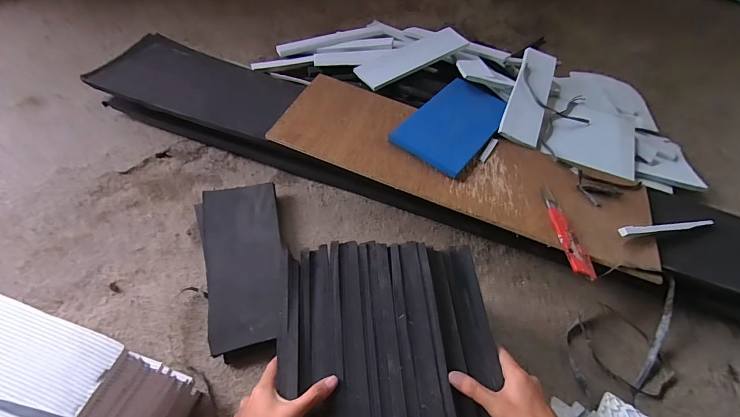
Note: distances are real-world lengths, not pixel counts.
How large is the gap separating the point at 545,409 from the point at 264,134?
22.86 inches

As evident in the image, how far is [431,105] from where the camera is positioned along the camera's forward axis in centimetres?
73.8

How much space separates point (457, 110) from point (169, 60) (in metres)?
0.624

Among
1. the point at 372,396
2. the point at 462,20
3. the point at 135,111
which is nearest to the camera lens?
the point at 372,396

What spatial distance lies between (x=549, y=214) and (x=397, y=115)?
0.345 meters

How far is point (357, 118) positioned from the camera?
2.345 feet

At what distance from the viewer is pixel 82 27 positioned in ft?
3.145

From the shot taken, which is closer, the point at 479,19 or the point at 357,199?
the point at 357,199

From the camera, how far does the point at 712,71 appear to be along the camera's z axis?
101.8 centimetres

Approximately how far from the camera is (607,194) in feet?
2.153

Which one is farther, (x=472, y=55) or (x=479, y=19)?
(x=479, y=19)

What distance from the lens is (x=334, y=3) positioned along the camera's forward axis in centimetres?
108.2

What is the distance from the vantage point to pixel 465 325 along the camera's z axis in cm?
42.3

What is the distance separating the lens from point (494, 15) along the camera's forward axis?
1.158 meters

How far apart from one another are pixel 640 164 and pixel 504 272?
43.1cm

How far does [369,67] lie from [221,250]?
523 mm

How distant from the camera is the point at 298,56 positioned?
2.911 feet

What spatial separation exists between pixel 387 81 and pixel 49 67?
0.790 m

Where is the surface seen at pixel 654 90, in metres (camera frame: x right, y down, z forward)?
(0.840, -0.348, 1.056)

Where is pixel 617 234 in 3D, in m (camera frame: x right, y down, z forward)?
(0.402, 0.042, 0.581)

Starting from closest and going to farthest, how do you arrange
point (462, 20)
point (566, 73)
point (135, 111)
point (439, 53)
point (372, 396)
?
point (372, 396), point (135, 111), point (439, 53), point (566, 73), point (462, 20)

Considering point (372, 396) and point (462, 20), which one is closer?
point (372, 396)

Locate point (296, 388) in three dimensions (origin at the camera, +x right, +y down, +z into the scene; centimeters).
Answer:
(-7.4, 18.0, 35.9)
